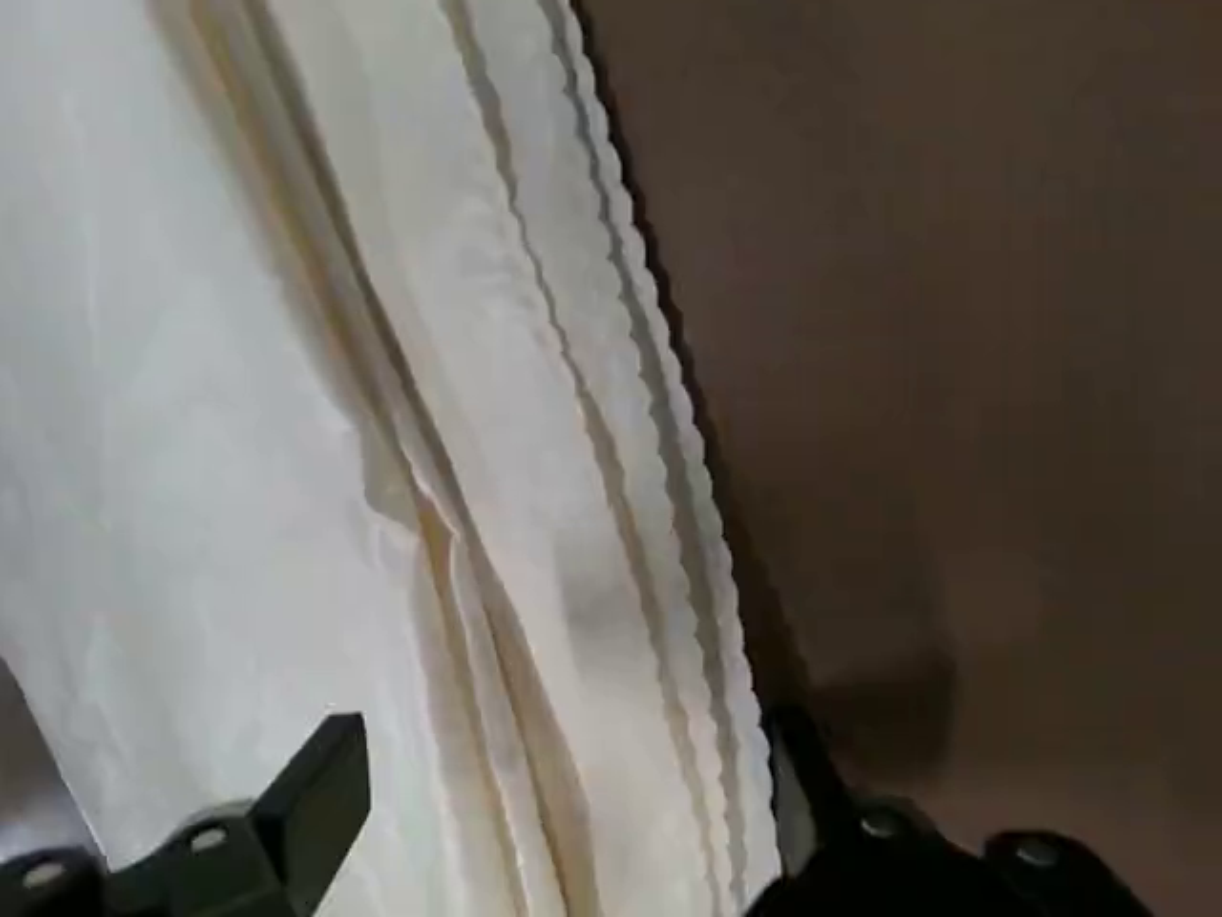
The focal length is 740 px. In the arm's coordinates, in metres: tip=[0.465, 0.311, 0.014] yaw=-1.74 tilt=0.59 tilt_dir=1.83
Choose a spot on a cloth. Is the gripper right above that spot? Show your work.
Cloth: pixel (350, 440)
Going straight down, the gripper lands at: (596, 697)
Offset right in the image: about -0.064 m
Offset up in the image: about 0.051 m
Image right, in the arm's axes = (cos(yaw), sin(yaw)) = (cos(-1.74), sin(-1.74)) = (-0.168, -0.986)
Image up, in the arm's axes = (-sin(yaw), cos(yaw)) = (0.986, -0.168)
Move = offset right * image right + offset up * image up = -0.064 * (-0.168, -0.986) + 0.051 * (0.986, -0.168) = (0.061, 0.055) m
Target = tip + move = (0.465, 0.311) + (0.061, 0.055) = (0.526, 0.366) m
Length of the move = sqrt(0.061^2 + 0.055^2) = 0.082 m
Lined up (within 0.02 m)? 0.082 >= 0.02, so no
